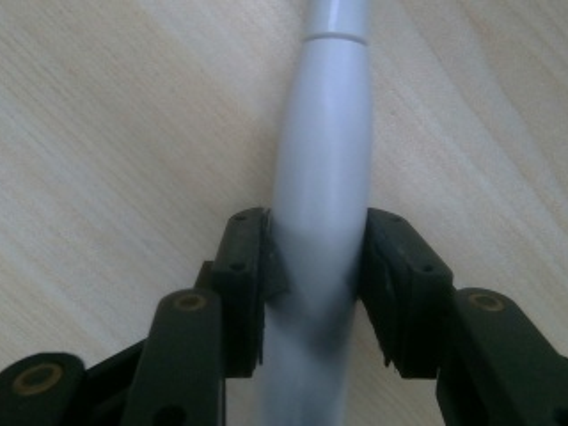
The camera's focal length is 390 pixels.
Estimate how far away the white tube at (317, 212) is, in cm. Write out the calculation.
Actual size ≈ 2.1 cm
Opposite edges: (272, 208), (364, 217)
Apparent size = √((364 − 272)² + (217 − 208)²) = 92 px
Depth = focal length × actual size / apparent size = 390 × 2.1 / 92 = 8.9 cm
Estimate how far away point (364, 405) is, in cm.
12.9
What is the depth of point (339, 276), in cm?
8.8
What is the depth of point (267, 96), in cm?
11.4
